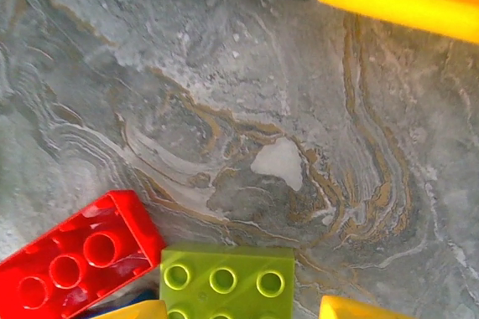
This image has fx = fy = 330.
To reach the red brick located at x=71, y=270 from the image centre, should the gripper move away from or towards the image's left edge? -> towards
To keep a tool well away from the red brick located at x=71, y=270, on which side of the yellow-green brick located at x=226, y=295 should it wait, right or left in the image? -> right
